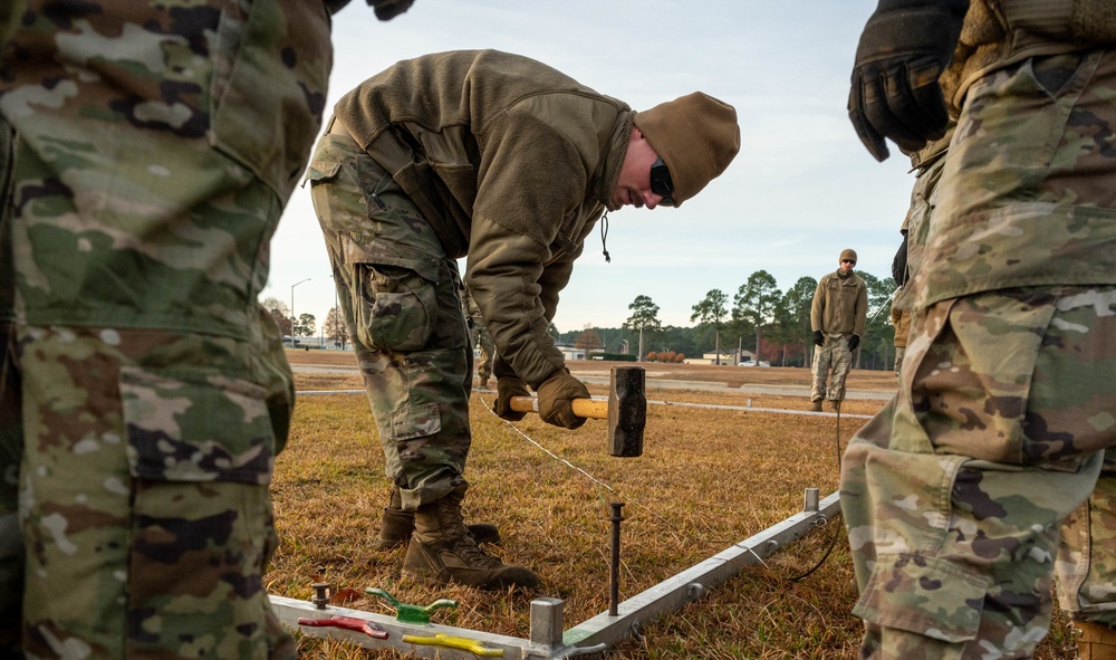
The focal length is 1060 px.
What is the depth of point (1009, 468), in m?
1.49
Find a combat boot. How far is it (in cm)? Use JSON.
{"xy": [457, 551], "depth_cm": 244.6}
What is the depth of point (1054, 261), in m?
1.49
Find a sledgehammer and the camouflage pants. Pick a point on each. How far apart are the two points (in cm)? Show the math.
Sledgehammer: at (611, 410), depth ≈ 231.7 cm
Camouflage pants: at (398, 316), depth ≈ 240.9 cm
Difference in the image plane ≈ 52.0 cm
Depth difference = 240.9 − 231.7 = 9.2 cm
Straight-line distance = √(difference in the image plane² + depth difference²) = √(52.0² + 9.2²) = 52.8 cm
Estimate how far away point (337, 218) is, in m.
2.49
